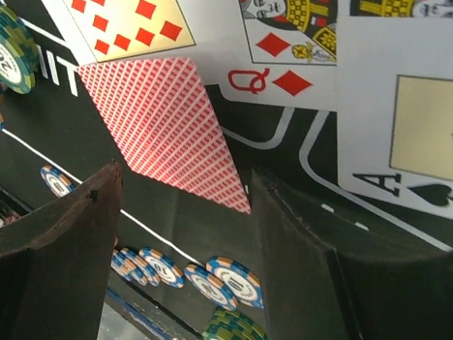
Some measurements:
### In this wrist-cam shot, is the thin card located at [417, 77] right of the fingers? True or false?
true

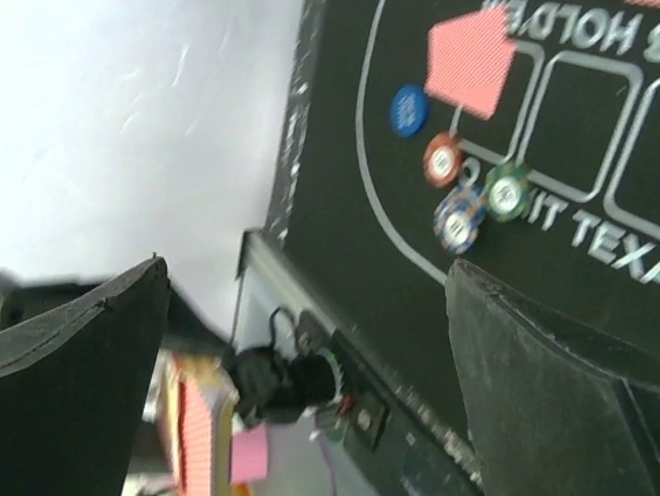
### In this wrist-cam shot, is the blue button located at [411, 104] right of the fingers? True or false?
true

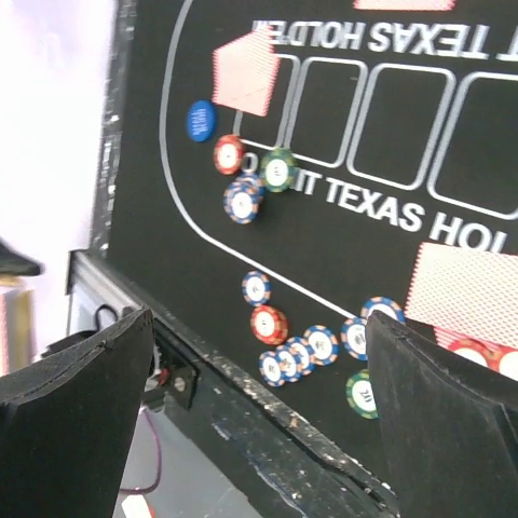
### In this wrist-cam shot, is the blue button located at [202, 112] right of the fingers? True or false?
false

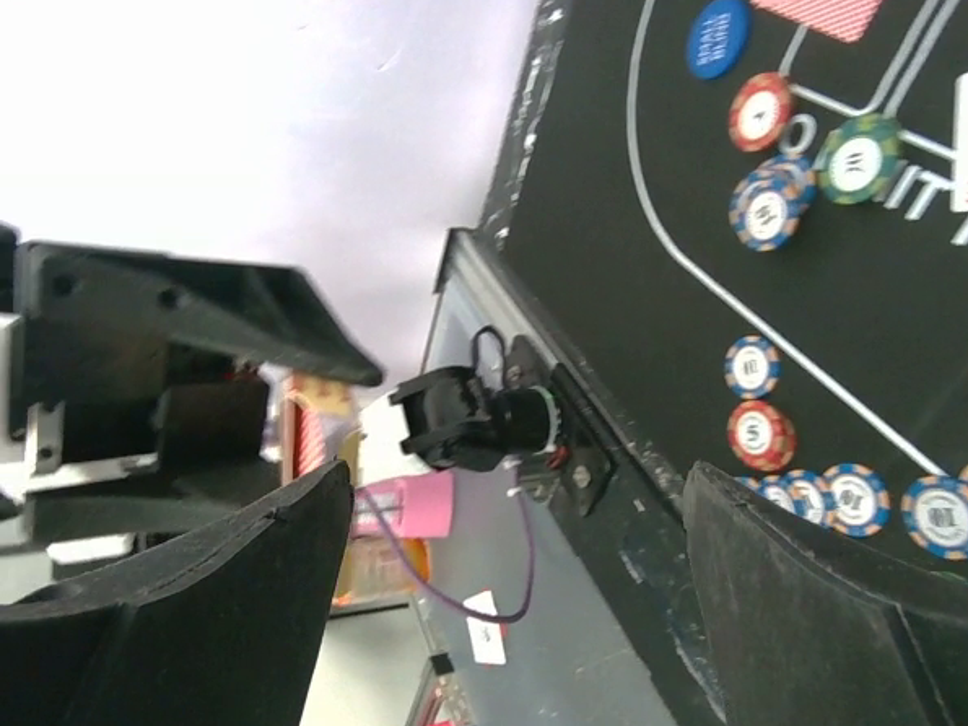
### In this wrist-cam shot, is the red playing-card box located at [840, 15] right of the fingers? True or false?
true

